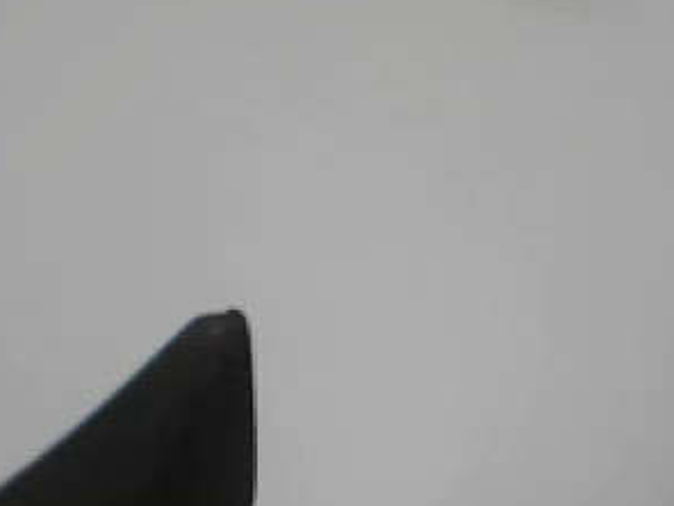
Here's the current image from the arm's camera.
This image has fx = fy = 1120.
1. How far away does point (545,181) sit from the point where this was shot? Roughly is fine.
39 centimetres
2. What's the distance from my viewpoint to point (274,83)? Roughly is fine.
43 centimetres
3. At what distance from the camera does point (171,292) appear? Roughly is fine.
40 centimetres
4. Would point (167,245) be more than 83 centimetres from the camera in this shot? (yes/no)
no
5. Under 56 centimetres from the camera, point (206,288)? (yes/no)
yes
